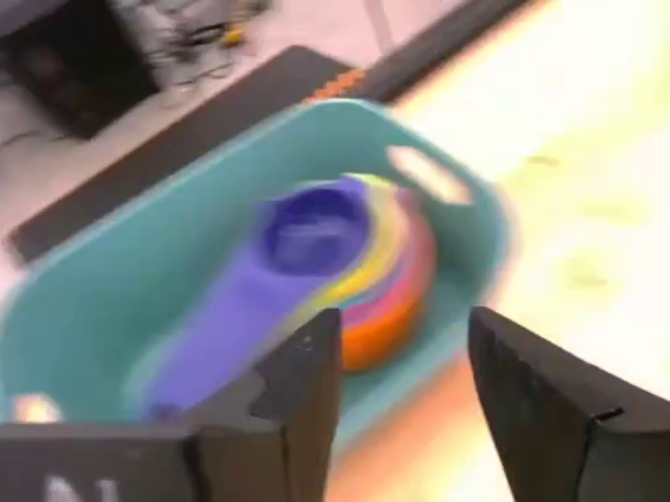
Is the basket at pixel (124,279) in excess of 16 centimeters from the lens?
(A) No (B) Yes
(B) Yes
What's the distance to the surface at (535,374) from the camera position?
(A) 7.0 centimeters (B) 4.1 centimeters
(A) 7.0 centimeters
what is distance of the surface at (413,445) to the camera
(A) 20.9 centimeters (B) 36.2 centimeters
(A) 20.9 centimeters
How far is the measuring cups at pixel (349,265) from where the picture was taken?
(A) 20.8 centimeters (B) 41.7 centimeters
(A) 20.8 centimeters
